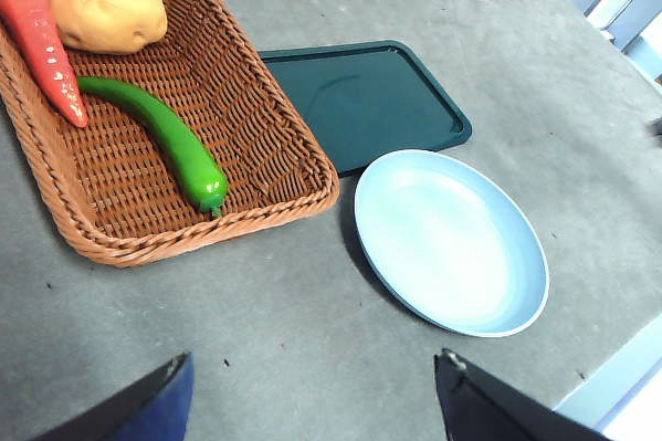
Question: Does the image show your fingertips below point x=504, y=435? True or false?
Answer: False.

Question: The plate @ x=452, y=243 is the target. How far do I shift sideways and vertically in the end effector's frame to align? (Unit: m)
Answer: 0.13 m to the right; 0.07 m down.

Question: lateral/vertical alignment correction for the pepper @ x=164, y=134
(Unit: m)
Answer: 0.11 m to the left; 0.03 m up.

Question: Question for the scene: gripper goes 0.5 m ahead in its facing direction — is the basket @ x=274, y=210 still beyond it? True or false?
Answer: False.

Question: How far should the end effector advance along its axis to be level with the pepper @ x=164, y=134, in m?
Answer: ~0.27 m.

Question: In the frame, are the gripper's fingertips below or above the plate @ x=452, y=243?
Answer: Below.

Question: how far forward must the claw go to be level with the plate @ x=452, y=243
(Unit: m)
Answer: ~0.34 m.

